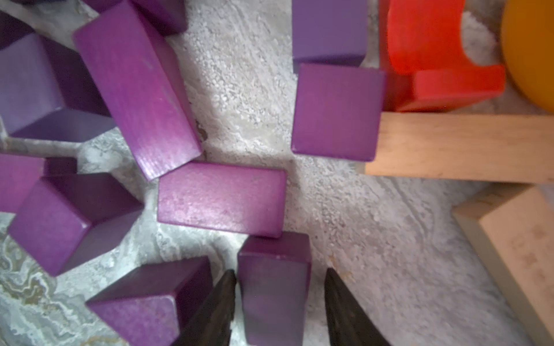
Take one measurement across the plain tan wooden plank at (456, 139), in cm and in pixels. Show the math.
Actual size ≈ 2.4 cm
Endpoints: (456, 178), (457, 114)
Size in the image = √((457 − 456)² + (178 − 114)²) = 64 px
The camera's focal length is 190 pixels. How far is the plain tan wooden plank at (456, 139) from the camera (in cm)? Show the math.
Distance from the camera = focal length × actual size / size in the image = 190 × 2.4 / 64 = 7.1 cm
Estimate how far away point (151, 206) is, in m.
0.107
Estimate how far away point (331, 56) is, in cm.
8.1
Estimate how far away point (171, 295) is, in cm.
7.6
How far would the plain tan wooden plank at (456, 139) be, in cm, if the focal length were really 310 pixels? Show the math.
Distance from the camera = focal length × actual size / size in the image = 310 × 2.4 / 64 = 11.6 cm
